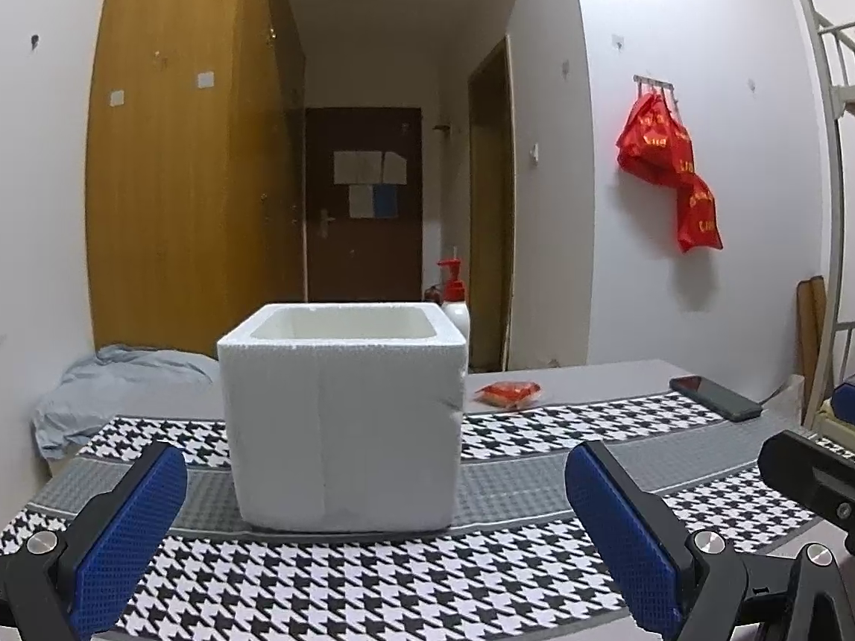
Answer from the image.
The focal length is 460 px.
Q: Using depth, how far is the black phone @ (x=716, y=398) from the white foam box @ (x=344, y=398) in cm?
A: 57.2 cm
